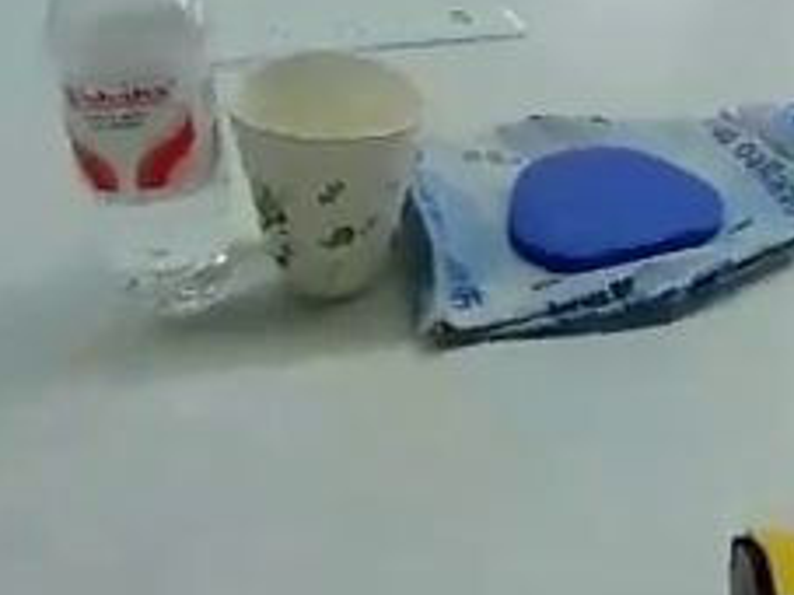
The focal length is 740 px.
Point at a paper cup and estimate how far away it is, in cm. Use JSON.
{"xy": [323, 169], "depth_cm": 24.9}
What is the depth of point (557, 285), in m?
0.286
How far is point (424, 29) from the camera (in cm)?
49.8
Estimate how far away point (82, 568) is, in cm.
20.2
